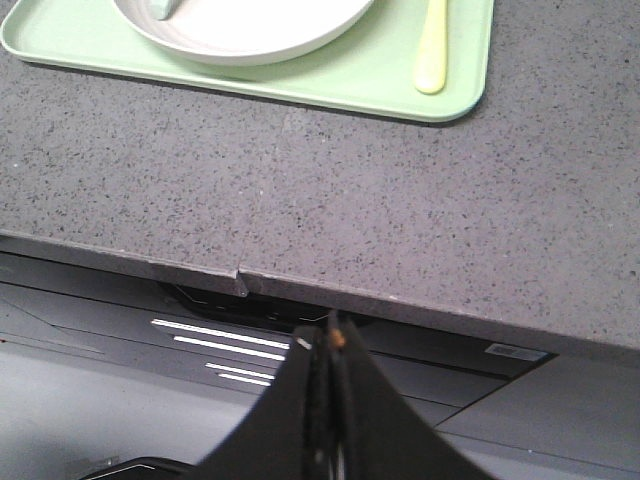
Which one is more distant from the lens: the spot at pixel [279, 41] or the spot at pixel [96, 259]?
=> The spot at pixel [279, 41]
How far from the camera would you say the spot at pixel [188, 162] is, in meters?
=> 0.339 meters
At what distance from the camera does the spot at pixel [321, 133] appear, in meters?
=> 0.345 meters
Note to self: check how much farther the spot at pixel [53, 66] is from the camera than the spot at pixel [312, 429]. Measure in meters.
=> 0.310 meters
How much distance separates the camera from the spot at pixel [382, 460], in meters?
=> 0.064 meters
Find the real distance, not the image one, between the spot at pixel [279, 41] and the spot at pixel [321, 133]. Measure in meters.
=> 0.091 meters
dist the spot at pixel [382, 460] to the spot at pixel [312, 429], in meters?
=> 0.015 meters
